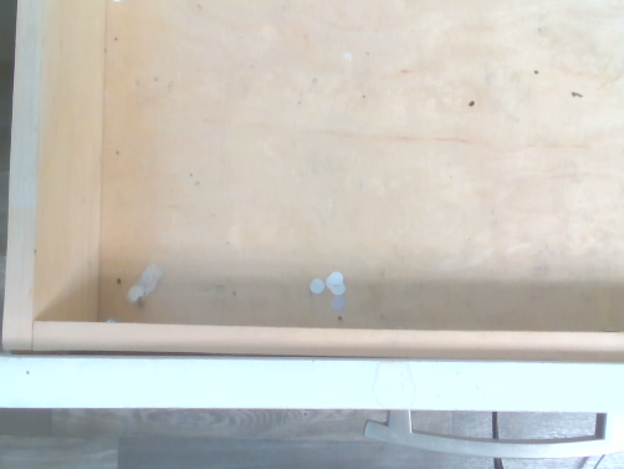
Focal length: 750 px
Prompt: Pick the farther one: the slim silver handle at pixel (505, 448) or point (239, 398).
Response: The slim silver handle at pixel (505, 448) is further.

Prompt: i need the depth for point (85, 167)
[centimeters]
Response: It's 38.8 centimeters away.

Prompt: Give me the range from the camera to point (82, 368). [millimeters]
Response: That's 299 millimeters.

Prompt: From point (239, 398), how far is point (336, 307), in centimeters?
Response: Looks like 12.0 centimeters.

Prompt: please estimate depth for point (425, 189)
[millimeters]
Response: Around 414 millimeters.

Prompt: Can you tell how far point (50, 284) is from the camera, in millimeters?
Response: Point (50, 284) sits about 336 millimeters away.

